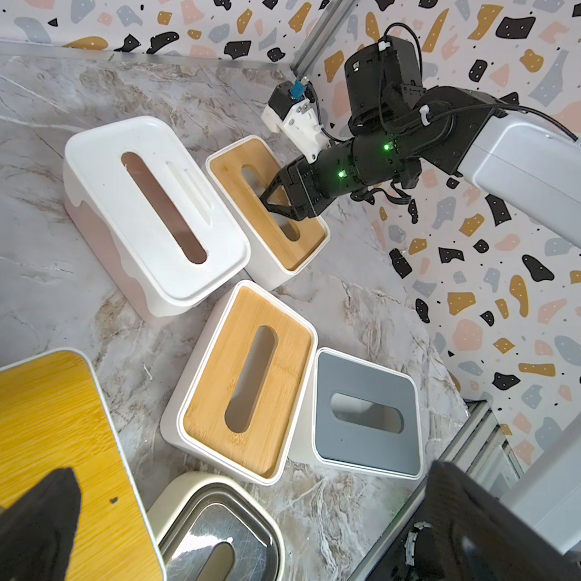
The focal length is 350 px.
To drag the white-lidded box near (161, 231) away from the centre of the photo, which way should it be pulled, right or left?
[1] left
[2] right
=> 1
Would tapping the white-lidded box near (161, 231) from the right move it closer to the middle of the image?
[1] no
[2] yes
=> 1
